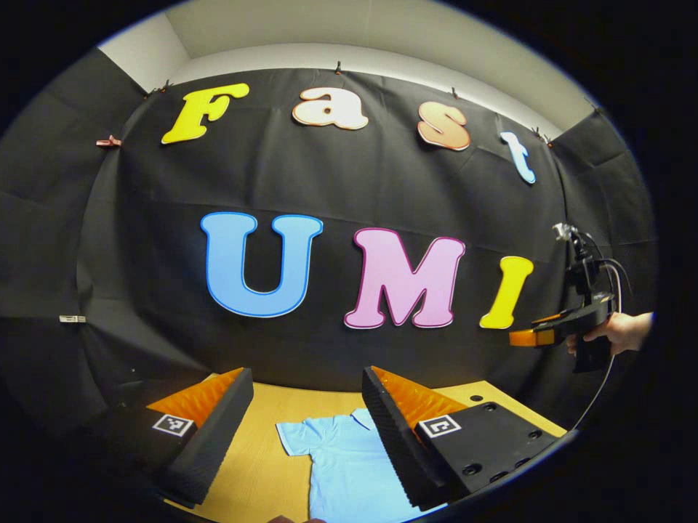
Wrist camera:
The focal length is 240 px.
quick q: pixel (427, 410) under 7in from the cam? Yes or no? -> Yes.
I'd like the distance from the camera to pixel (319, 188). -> About 23.0in.
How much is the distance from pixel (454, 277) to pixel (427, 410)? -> About 25.0in.
